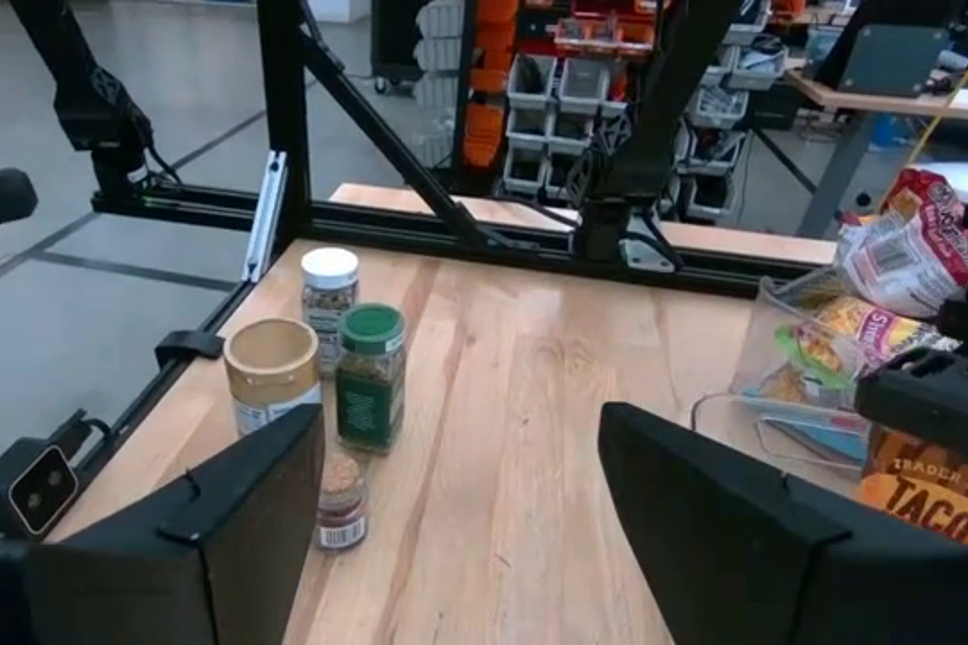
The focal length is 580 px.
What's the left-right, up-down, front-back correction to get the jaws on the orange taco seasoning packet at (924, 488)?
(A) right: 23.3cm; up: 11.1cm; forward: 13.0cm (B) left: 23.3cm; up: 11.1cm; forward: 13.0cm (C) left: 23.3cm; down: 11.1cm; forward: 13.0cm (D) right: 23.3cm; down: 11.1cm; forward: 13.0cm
(D) right: 23.3cm; down: 11.1cm; forward: 13.0cm
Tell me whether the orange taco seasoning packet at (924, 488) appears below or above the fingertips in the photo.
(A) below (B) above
(A) below
